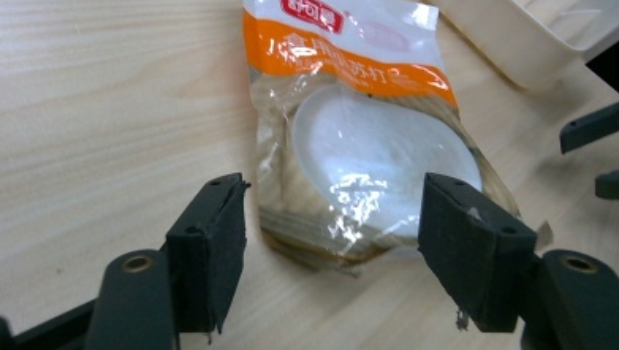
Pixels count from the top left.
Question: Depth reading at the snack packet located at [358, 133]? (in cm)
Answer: about 17.0 cm

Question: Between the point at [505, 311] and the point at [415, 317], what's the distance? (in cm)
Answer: about 7.8 cm

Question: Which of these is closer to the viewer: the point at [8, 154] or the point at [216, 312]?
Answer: the point at [216, 312]

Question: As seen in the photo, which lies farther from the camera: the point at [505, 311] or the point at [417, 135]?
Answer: the point at [417, 135]

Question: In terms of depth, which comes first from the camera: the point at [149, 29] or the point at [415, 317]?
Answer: the point at [415, 317]

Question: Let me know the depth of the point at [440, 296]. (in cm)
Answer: about 15.4 cm

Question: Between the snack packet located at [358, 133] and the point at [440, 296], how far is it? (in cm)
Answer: about 8.4 cm

